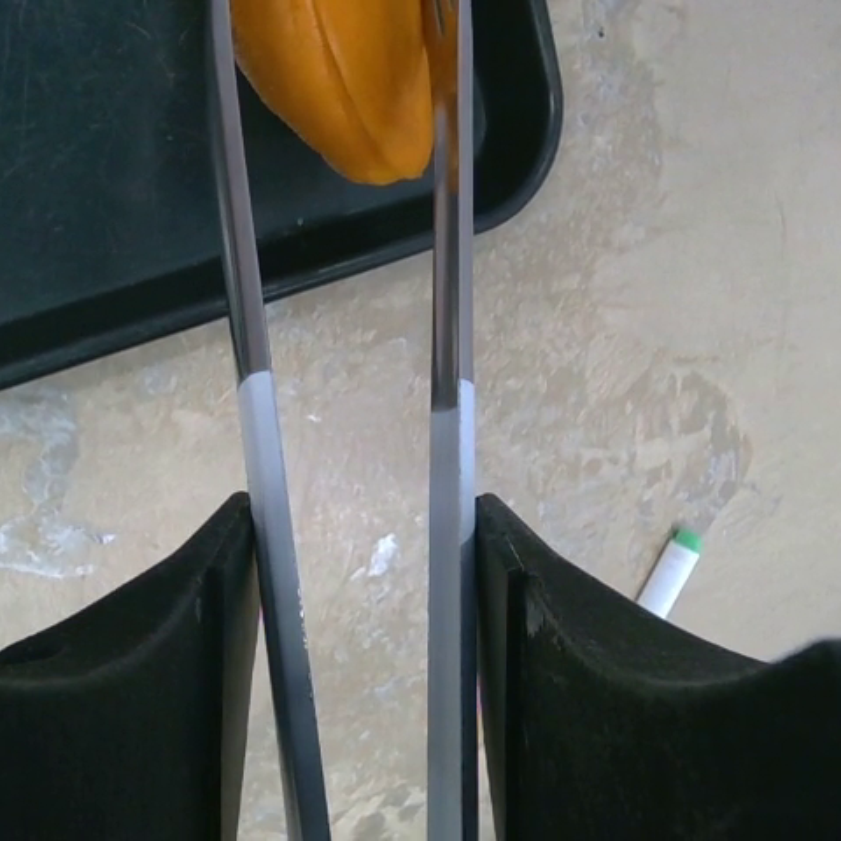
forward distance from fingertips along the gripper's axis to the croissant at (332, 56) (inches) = 3.4
